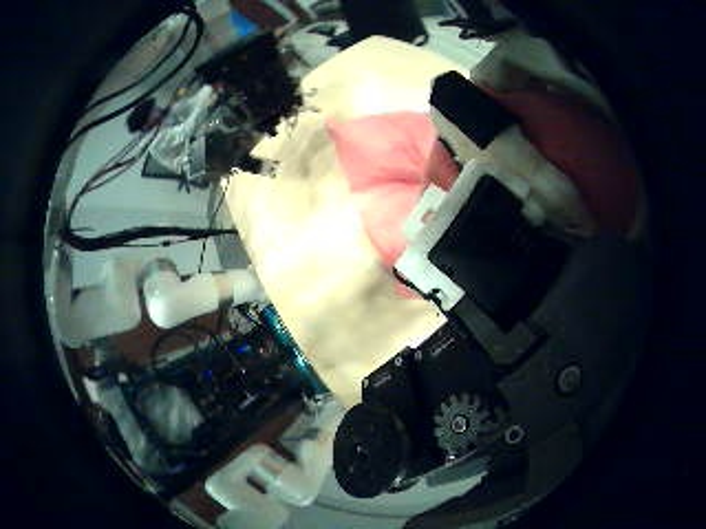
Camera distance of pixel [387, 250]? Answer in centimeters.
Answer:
27.1 centimeters from the camera.
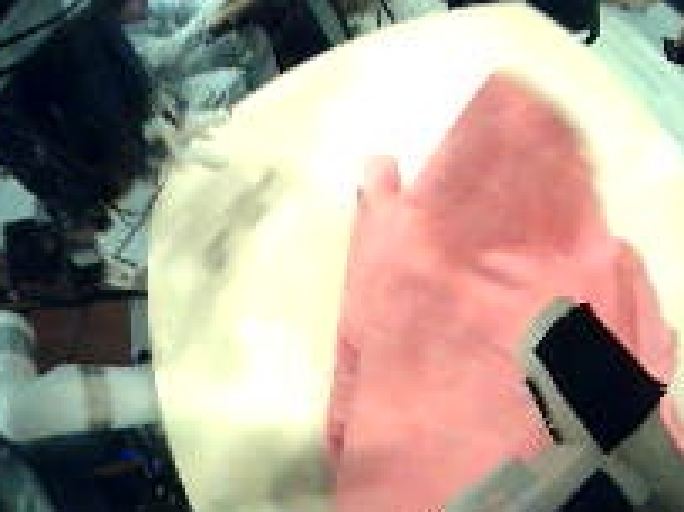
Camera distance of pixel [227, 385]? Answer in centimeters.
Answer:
25.1 centimeters from the camera.
